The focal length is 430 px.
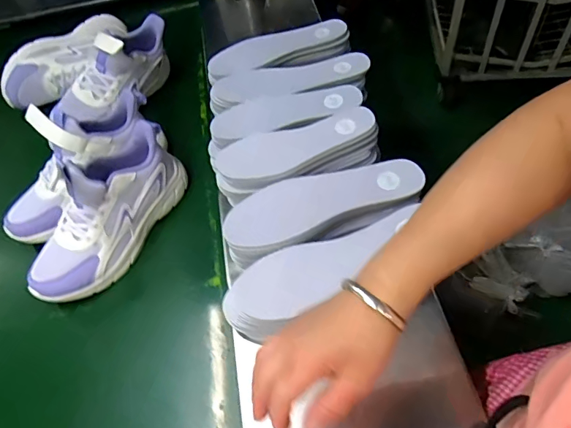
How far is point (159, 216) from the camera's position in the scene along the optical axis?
0.628 m

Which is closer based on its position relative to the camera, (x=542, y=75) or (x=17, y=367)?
(x=17, y=367)

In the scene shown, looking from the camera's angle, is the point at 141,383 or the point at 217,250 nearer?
the point at 141,383

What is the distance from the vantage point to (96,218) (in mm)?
559

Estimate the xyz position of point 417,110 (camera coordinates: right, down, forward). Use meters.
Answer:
(0.562, -0.442, 1.849)

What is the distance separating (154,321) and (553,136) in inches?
18.24

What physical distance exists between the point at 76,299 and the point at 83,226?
3.79 inches

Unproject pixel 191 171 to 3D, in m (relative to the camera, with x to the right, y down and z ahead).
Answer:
(-0.152, -0.069, 0.697)

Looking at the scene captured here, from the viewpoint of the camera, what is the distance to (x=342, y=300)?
295mm

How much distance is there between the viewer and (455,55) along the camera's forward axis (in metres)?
1.535

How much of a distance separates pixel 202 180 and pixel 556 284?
1.028m

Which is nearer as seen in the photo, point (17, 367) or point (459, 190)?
point (459, 190)

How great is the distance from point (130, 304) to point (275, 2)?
72.1 centimetres

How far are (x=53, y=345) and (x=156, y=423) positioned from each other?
0.544 feet

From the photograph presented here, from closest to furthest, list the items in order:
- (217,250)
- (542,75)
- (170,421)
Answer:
(170,421) → (217,250) → (542,75)

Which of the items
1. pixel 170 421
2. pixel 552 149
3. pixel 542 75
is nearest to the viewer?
pixel 552 149

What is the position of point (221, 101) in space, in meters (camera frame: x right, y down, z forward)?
(-0.097, -0.169, 0.651)

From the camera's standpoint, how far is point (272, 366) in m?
0.303

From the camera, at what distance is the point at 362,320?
0.282 metres

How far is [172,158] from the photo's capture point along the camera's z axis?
640mm

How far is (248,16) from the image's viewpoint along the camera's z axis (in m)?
0.966

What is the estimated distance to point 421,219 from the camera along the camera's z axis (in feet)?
0.997

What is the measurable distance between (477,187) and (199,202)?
45.0 cm
